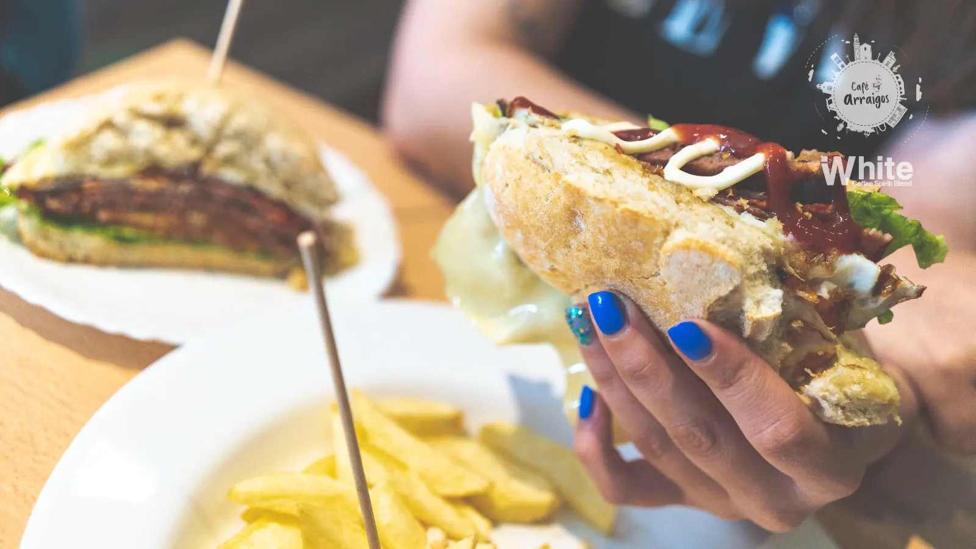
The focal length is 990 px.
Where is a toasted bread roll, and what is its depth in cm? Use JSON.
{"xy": [671, 254], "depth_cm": 28.2}
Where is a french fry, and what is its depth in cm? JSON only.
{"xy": [416, 452], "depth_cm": 37.0}
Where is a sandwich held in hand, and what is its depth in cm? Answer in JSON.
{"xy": [681, 242], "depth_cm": 27.9}
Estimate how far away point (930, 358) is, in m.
0.32
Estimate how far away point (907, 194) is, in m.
0.29
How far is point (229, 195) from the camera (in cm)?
51.5
